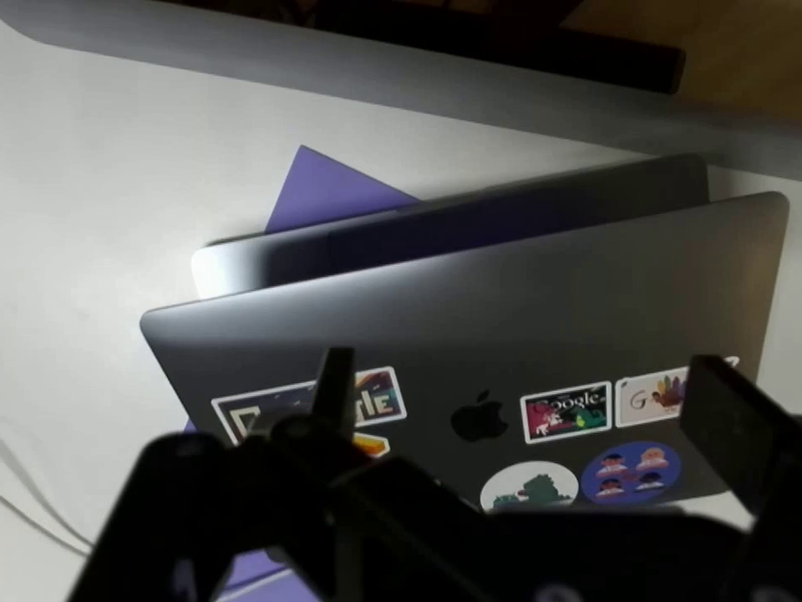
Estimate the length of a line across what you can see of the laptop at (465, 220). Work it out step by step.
Actual size ≈ 30.9 cm
Opposite edges: (193, 272), (707, 175)
Size in pixels = √((707 − 193)² + (272 − 175)²) = 523 px
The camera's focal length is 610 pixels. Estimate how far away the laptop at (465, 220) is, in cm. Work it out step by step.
Distance from the camera = focal length × actual size ÷ size in pixels = 610 × 30.9 ÷ 523 = 36.0 cm
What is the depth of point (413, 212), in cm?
36.3
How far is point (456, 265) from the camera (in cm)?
28.5
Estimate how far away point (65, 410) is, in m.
0.399
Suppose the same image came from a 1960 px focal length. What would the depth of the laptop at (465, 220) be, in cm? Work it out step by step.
Distance from the camera = focal length × actual size ÷ size in pixels = 1960 × 30.9 ÷ 523 = 115.8 cm
